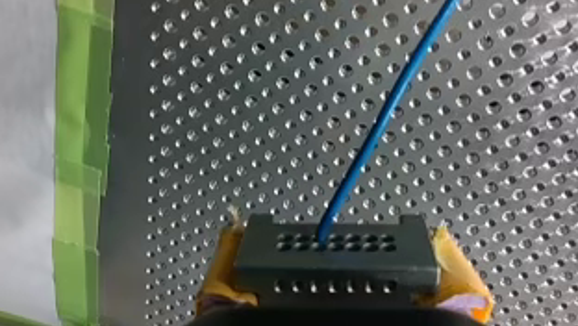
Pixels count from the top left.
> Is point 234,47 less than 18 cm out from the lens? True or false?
False
